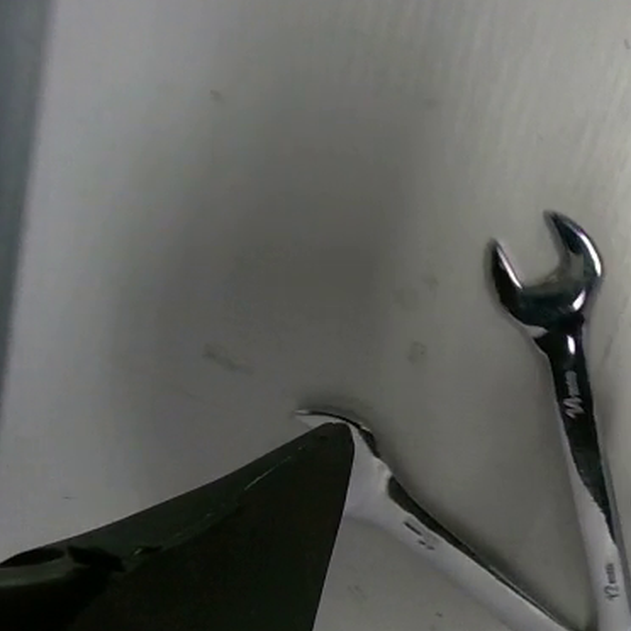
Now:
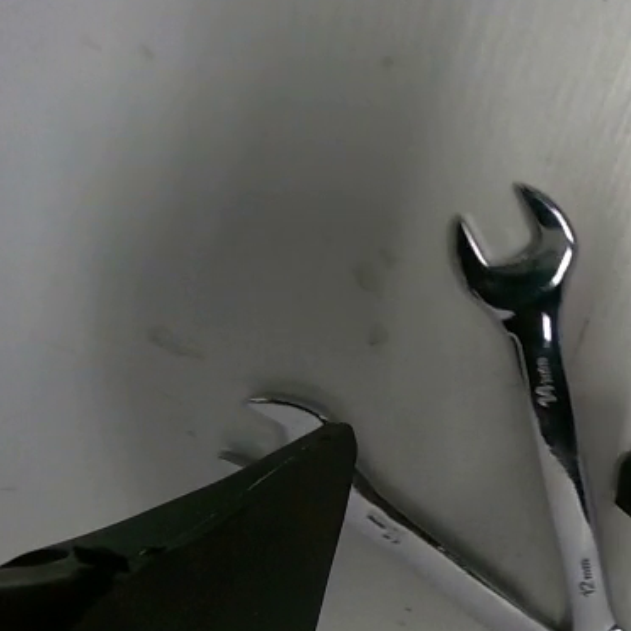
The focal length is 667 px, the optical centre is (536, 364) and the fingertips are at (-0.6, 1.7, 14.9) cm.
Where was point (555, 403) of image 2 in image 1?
[582, 415]
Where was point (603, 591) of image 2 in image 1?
[625, 595]
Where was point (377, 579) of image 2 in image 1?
[411, 584]
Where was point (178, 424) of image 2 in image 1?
[228, 435]
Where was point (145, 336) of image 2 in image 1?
[196, 351]
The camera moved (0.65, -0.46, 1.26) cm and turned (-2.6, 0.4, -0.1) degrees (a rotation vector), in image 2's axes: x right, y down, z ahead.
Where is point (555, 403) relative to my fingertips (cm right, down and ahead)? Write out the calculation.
Match in image 1: (582, 415)
Lens distortion: small
Corrected for the turn = (582, 415) rotated by (2.6, -0.4, 0.1) degrees = (577, 385)
Disparity in x = 577 − 555 = 22 px
Pixels from centre = 577 − 536 = 41 px
Depth = (focal length × move right − pixels from centre × move ahead) / disparity = (667 × 0.65 − 41 × 1.26) / 22 = (433.55 − 51.66) / 22 = 381.89 / 22 = 17.4 cm
Right of the camera = (x − centre x) × depth / focal length = (555 − 536) × 17.4 / 667 = 0.5 cm
Down from the camera = (y − centre y) × depth / focal length = (403 − 364) × 17.4 / 667 = 1.0 cm
From the fingertips = (right, down, depth) − fingertips = (0.5, 1.0, 17.4) − (-0.6, 1.7, 14.9) = (1.1, -0.7, 2.5) cm
Between the fingers? no
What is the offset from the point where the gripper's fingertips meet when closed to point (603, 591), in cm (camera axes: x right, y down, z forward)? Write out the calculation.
Match in image 1: (625, 595)
Lens distortion: small
Corrected for the turn = (625, 595) rotated by (2.6, -0.4, 0.1) degrees = (619, 562)
Disparity in y = 562 − 591 = -29 px
Pixels from centre = 562 − 364 = 198 px
Depth = (focal length × move down − pixels from centre × move ahead) / disparity = (667 × (-0.46) − 198 × 1.26) / (-29) = (-306.82 − 249.48) / (-29) = -556.3 / (-29) = 19.2 cm
Right of the camera = (x − centre x) × depth / focal length = (603 − 536) × 19.2 / 667 = 1.9 cm
Down from the camera = (y − centre y) × depth / focal length = (591 − 364) × 19.2 / 667 = 6.5 cm
From the fingertips = (right, down, depth) − fingertips = (1.9, 6.5, 19.2) − (-0.6, 1.7, 14.9) = (2.5, 4.8, 4.3) cm
Between the fingers? no
